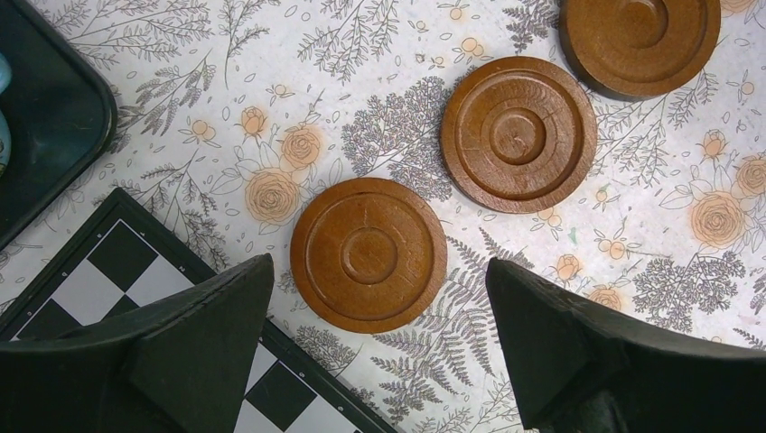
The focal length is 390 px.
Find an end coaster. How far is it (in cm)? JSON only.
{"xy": [368, 245], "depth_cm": 27.5}
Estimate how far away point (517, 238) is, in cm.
28.3
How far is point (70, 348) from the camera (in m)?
0.052
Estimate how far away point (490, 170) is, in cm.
27.3
